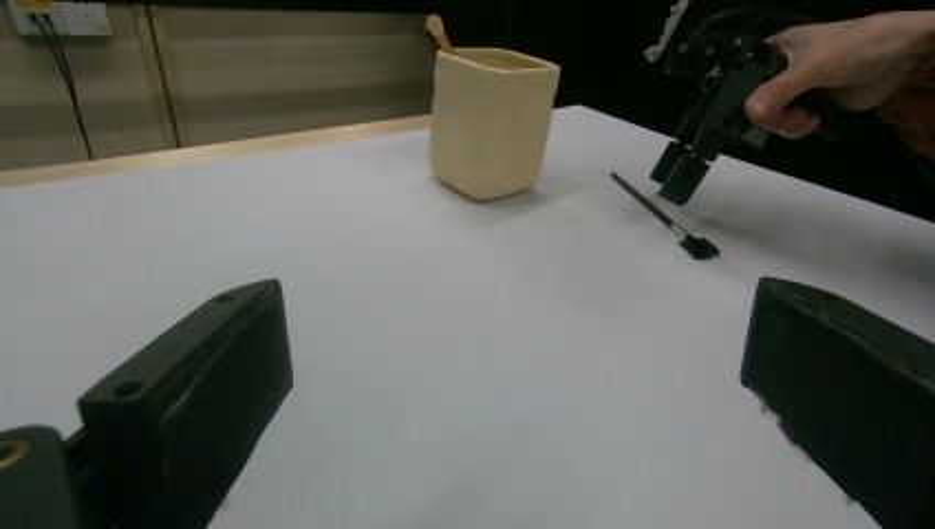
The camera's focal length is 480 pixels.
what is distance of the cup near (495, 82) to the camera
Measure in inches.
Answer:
13.9
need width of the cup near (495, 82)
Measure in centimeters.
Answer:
9.8
